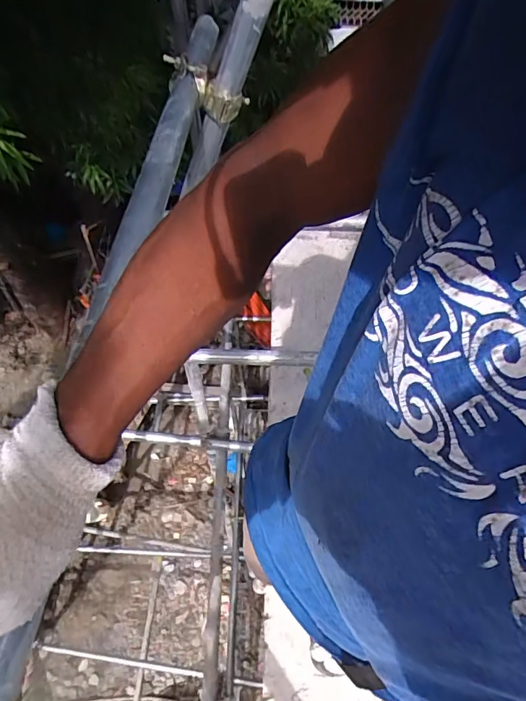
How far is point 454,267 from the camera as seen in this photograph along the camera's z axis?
164mm

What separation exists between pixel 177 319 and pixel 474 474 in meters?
0.183

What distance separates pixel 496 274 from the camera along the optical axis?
0.154 meters

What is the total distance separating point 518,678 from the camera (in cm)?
21.0

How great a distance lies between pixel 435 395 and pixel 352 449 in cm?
8.9

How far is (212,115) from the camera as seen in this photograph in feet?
2.606

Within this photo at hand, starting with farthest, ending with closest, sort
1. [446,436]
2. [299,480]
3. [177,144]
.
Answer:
[177,144] > [299,480] > [446,436]

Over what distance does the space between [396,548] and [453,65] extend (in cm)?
22.1

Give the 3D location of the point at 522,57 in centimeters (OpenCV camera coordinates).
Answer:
(8.4, -9.5, 15.0)

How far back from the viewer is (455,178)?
0.547 ft

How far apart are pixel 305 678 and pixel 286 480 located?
85.9 centimetres

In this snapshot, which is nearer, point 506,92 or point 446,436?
point 506,92

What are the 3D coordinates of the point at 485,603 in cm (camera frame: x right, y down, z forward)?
(9.7, 11.0, 20.1)

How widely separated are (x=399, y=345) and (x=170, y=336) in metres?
0.146

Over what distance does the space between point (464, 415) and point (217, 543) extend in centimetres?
170.4

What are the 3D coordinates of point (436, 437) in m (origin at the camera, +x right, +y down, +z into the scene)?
(0.069, 0.035, 0.183)

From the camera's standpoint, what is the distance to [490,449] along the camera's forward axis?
0.168m

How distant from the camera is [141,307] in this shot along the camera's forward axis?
27.6 centimetres

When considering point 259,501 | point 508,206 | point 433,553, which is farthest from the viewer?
point 259,501

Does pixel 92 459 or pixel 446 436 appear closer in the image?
pixel 446 436

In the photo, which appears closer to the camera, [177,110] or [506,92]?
[506,92]

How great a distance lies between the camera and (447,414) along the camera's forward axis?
0.176 meters

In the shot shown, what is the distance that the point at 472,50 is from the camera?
0.504 feet
